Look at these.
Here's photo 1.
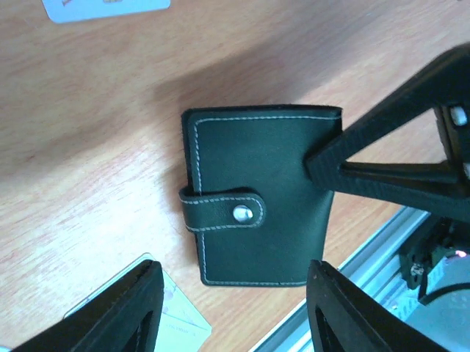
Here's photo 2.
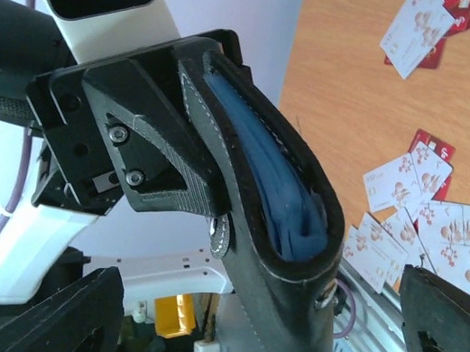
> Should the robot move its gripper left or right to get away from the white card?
Left
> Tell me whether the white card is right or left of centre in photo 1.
Left
